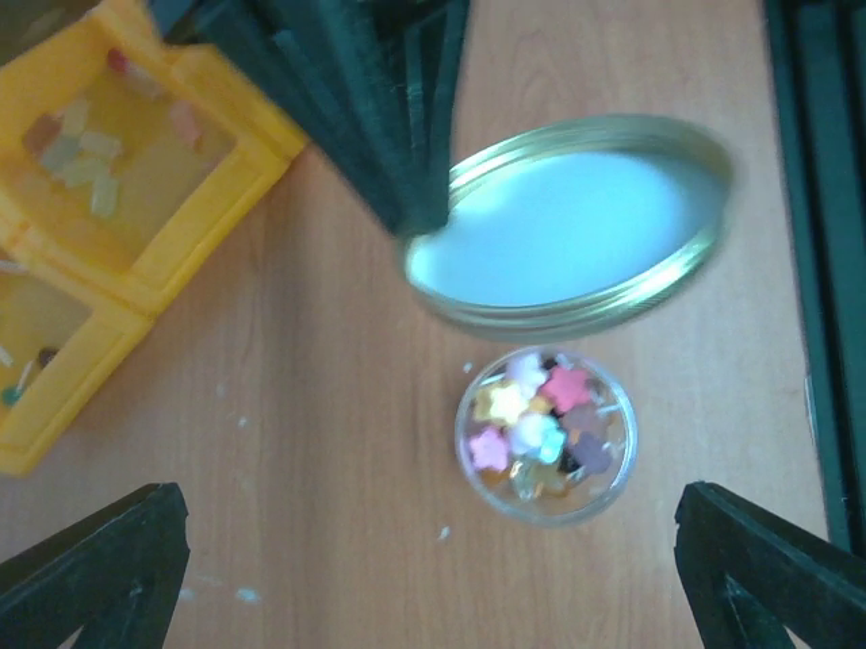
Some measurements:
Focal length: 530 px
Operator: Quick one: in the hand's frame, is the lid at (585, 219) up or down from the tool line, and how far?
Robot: Up: 1.6 in.
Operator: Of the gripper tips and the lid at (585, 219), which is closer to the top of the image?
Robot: The lid at (585, 219).
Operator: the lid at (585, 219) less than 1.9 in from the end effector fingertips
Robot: No.
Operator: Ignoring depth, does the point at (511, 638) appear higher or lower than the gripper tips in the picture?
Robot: Lower.
